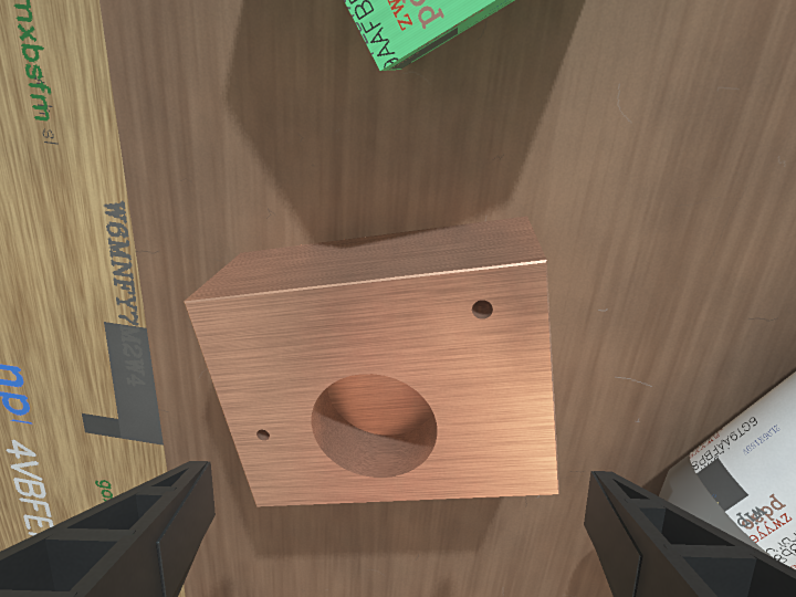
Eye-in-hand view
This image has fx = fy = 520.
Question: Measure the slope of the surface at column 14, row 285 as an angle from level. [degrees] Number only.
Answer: 0

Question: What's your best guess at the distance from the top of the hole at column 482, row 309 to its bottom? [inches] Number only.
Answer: 0.3

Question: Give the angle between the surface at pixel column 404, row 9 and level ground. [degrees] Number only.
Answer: 0

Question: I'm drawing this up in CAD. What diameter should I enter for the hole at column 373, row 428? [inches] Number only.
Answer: 1.6

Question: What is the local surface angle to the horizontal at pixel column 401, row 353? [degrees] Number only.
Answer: 0

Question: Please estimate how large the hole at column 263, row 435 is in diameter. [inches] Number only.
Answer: 0.2

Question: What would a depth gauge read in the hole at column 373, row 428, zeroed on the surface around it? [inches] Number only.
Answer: 0.9

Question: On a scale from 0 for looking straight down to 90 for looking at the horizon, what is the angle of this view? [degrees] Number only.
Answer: 25

